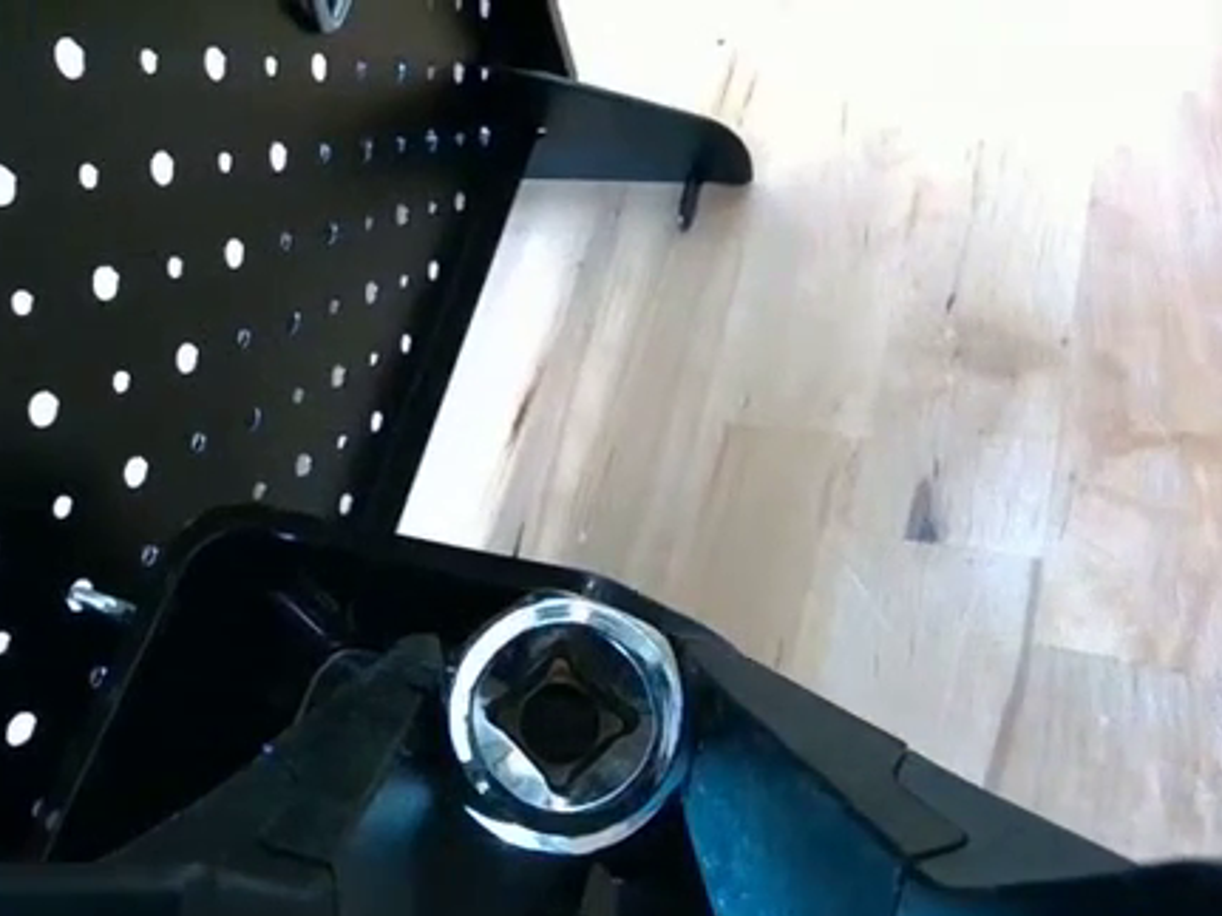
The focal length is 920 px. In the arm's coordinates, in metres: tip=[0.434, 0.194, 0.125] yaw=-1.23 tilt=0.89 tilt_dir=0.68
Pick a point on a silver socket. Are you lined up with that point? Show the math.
Silver socket: pixel (562, 721)
Where the gripper would land if it went straight down: (570, 678)
Gap right in the image ~ 0.001 m
Gap up in the image ~ -0.007 m
Image right, in the arm's axes = (cos(yaw), sin(yaw)) = (cos(-1.23), sin(-1.23)) = (0.334, -0.942)
Image up, in the arm's axes = (-sin(yaw), cos(yaw)) = (0.942, 0.334)
Move = gap right * image right + gap up * image up = 0.001 * (0.334, -0.942) + (-0.007) * (0.942, 0.334) = (-0.006, -0.003) m
Target = tip + move = (0.434, 0.194) + (-0.006, -0.003) = (0.428, 0.191) m
Length of the move = sqrt((-0.006)**2 + (-0.003)**2) = 0.007 m
Lined up (within 0.02 m)? 0.007 < 0.02, so yes
